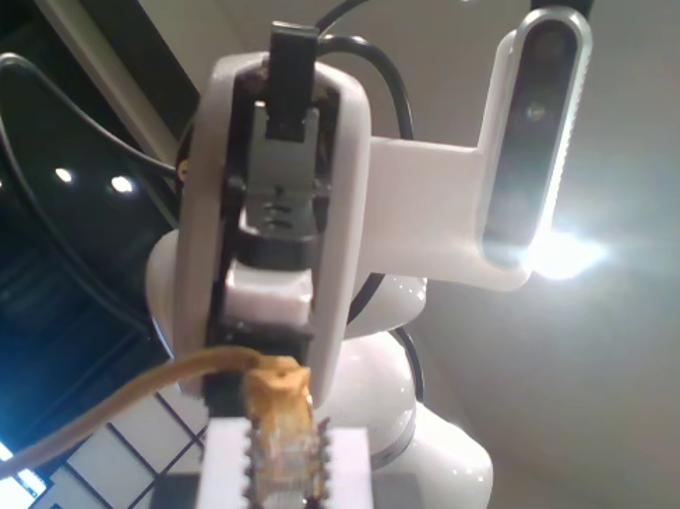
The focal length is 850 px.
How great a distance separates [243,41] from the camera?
2.201 m

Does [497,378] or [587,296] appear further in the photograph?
[497,378]

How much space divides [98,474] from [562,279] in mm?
1274

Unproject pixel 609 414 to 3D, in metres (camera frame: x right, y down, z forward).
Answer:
(0.794, 0.473, 2.567)

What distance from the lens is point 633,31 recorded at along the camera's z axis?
159.9cm

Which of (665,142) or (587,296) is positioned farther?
(587,296)

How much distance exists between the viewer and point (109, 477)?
6.955 ft

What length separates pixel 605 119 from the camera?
1.785 m

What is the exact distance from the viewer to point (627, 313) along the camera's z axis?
219.2 centimetres

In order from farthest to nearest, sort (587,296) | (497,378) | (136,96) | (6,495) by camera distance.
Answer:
1. (497,378)
2. (587,296)
3. (136,96)
4. (6,495)

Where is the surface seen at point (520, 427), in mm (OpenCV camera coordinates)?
(614, 591, 2953)

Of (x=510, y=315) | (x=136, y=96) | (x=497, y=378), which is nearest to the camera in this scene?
(x=136, y=96)

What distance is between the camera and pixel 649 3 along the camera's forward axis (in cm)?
153.9

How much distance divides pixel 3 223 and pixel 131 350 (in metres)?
0.536

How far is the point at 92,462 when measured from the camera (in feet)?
6.862

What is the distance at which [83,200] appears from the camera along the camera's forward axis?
2.476m

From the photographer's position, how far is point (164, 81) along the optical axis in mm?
2064

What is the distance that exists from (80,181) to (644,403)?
172.0 centimetres

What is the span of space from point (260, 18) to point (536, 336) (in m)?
1.193

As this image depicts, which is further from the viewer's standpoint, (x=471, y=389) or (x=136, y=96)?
(x=471, y=389)

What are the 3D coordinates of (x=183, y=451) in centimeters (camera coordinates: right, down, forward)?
(-41.5, 52.3, 225.6)

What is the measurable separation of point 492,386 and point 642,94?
1.404 metres

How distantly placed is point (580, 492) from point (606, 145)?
63.75 inches
